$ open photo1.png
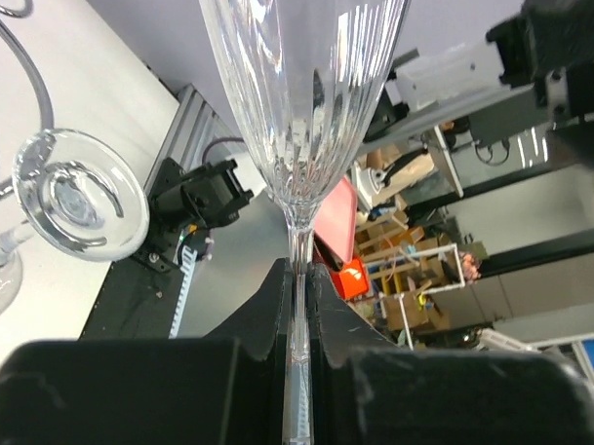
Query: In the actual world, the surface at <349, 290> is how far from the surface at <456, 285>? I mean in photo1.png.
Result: 1.44 metres
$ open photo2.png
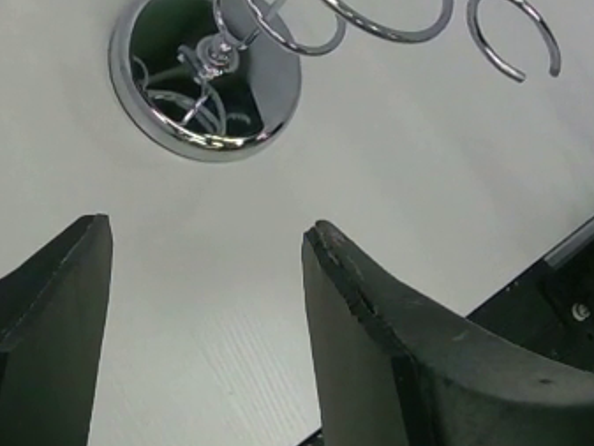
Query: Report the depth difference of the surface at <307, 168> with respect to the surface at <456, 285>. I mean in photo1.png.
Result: -3.57 metres
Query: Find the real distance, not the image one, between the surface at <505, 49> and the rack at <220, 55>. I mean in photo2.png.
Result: 0.30 metres
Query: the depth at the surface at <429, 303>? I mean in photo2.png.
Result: 0.10 metres
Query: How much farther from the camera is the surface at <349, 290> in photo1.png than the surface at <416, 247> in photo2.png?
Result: 2.27 metres
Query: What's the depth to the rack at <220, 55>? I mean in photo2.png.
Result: 0.49 metres
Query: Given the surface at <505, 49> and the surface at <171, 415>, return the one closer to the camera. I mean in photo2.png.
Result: the surface at <171, 415>
